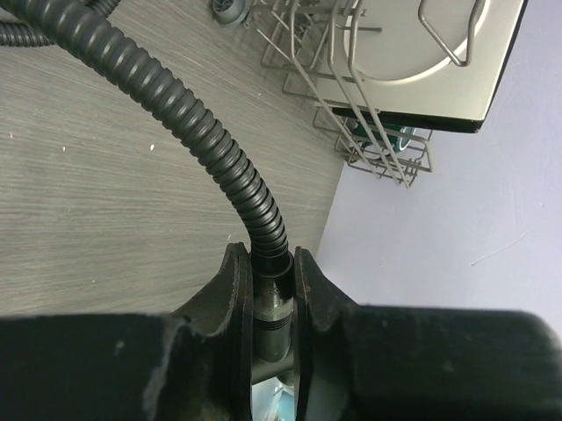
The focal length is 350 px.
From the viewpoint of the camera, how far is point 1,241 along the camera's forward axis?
238 mm

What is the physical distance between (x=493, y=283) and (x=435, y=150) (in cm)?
28.6

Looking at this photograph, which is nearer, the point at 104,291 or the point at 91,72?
the point at 91,72

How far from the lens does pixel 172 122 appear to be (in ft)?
0.295

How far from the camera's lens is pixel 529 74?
64.3 cm

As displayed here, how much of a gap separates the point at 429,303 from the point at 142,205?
61.4cm

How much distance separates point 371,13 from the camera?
40.9cm

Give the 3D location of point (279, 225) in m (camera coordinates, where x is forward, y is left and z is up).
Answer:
(0.121, 0.001, -0.005)

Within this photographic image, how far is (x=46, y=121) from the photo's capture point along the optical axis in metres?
0.240

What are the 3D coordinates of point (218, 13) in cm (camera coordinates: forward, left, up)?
(32.3, 6.0, 18.8)

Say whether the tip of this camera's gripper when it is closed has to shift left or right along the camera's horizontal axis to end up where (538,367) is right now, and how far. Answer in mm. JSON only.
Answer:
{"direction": "right", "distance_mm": 27}

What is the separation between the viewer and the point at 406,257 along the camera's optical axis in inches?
28.87

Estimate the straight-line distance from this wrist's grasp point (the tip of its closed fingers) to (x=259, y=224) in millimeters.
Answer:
37

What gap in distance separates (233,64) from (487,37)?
259mm

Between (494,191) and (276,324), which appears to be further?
(494,191)

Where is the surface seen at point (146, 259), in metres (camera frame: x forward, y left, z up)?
(0.358, 0.141, -0.049)

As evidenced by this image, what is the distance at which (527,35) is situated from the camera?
646mm

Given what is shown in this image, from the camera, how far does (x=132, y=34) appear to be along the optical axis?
0.274 m

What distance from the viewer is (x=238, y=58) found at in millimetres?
384

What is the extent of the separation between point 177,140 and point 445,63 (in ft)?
0.932

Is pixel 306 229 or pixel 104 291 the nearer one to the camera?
pixel 104 291

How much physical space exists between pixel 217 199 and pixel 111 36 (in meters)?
0.352

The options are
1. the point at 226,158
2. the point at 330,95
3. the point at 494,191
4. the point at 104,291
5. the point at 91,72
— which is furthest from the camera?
the point at 494,191

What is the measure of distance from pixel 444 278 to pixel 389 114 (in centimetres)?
44.2

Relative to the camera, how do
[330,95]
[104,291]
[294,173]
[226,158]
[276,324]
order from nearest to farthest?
[226,158], [276,324], [104,291], [330,95], [294,173]

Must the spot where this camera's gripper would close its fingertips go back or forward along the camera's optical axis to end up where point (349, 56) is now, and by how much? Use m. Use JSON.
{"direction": "forward", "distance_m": 0.125}

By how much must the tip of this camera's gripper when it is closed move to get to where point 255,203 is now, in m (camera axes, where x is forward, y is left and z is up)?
(-0.038, 0.005, 0.021)
